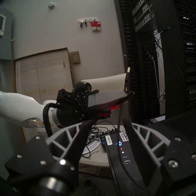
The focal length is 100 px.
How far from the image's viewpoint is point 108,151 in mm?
267

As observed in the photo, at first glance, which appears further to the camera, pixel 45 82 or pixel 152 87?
pixel 152 87

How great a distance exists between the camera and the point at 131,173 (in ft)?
0.608

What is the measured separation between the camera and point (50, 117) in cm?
24.1

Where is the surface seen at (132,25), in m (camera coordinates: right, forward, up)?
(0.344, 0.882, 0.753)

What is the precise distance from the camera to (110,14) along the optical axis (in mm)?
956

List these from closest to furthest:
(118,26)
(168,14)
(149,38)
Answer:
(168,14)
(149,38)
(118,26)

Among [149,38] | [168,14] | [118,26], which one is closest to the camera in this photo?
[168,14]

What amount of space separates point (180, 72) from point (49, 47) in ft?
3.866

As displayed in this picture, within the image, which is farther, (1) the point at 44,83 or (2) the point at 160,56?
(2) the point at 160,56

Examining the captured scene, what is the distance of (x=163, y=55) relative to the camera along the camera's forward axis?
1.460ft

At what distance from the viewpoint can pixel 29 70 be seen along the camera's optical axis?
931 mm

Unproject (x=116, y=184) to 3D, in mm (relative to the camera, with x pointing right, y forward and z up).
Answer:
(35, 170, -177)

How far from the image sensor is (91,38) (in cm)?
100.4

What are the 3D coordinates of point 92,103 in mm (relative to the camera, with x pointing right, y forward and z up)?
(-10, 182, -11)

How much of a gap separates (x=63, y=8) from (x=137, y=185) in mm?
1481

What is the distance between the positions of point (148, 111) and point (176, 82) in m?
0.755

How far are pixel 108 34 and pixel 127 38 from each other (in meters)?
0.229

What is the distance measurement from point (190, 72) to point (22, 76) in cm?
134.0

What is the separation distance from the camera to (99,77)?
1.092m

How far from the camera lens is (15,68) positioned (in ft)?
3.017

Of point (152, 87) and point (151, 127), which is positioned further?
point (152, 87)

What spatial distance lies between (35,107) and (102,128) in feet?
2.015
